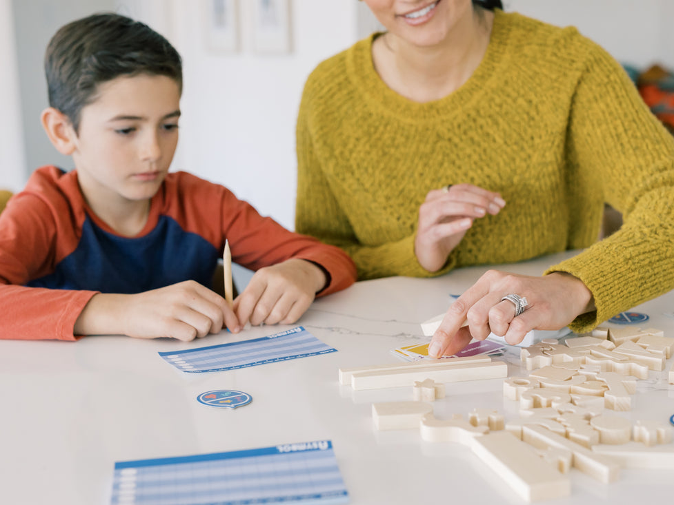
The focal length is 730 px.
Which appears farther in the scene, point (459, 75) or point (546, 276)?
point (459, 75)

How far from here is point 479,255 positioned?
1.44 metres

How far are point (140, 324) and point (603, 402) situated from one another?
2.03 feet

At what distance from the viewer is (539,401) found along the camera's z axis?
29.8 inches

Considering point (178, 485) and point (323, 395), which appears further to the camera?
point (323, 395)

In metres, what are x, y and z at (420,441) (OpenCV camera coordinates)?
(0.08, 0.18, 0.70)

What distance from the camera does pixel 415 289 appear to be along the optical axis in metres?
1.27

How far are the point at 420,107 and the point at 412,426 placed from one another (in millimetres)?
855

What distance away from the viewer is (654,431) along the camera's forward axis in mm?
664

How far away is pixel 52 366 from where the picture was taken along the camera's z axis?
0.95m

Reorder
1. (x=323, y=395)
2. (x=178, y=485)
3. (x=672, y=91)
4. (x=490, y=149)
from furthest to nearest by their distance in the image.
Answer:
(x=672, y=91) → (x=490, y=149) → (x=323, y=395) → (x=178, y=485)

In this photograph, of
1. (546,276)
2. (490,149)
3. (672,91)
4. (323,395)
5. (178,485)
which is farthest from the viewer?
(672,91)

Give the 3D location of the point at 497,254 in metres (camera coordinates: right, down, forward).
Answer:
(0.32, 0.00, 1.44)

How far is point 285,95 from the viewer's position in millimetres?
3443

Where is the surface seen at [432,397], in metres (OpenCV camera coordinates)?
(0.10, 0.16, 0.79)

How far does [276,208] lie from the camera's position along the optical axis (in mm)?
3682

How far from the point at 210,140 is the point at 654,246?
12.0ft

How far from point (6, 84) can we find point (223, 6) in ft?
4.54

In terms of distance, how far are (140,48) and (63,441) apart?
86cm

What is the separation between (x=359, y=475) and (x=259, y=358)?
34 cm

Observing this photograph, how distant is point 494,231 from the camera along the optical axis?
144cm

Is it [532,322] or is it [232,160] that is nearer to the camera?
[532,322]

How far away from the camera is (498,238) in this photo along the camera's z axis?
56.7 inches
